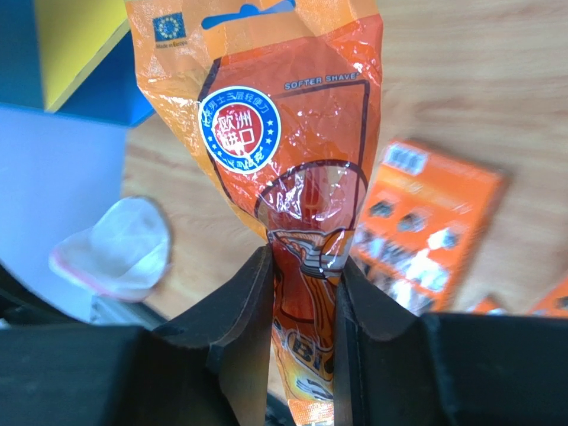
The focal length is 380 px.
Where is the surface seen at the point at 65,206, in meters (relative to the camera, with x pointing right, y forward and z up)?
(-0.403, 0.719, 0.012)

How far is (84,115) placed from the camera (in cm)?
62.5

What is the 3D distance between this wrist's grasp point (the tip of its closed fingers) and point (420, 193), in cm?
21.3

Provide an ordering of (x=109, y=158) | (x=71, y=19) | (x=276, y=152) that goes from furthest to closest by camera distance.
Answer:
(x=109, y=158) > (x=71, y=19) > (x=276, y=152)

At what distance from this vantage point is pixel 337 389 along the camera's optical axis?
0.103 metres

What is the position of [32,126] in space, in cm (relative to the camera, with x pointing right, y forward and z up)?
(-41.7, 64.5, 14.4)

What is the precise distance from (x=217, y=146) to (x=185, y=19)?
4.0cm

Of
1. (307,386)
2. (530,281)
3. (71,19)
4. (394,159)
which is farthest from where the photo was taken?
(71,19)

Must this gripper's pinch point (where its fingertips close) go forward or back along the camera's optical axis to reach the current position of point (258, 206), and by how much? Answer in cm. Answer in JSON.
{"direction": "back", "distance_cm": 3.1}

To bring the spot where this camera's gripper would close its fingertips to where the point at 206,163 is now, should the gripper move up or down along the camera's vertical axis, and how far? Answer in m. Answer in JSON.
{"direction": "up", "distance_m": 0.032}

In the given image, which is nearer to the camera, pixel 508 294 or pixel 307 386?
pixel 307 386

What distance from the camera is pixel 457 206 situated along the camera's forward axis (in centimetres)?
30.7

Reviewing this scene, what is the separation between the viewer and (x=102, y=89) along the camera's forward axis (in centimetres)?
64.6

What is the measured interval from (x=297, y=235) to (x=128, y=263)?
0.562 m

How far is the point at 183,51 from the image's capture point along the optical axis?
0.383ft

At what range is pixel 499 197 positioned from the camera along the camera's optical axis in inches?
12.12

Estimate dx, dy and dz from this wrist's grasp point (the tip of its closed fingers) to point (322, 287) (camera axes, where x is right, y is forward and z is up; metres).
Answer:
(0.006, -0.030, -0.007)

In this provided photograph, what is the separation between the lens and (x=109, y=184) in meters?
0.757

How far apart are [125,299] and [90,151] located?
29.4 centimetres

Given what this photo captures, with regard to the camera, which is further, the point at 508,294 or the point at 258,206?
the point at 508,294

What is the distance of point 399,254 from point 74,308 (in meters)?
0.717

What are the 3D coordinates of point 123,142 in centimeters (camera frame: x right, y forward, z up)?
(-30.2, 73.3, 13.3)

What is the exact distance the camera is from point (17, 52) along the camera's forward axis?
57.0 centimetres

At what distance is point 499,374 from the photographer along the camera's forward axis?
0.030 metres

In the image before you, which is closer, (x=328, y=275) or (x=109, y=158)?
(x=328, y=275)

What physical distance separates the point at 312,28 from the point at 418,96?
10.90 inches

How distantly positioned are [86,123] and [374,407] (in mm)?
757
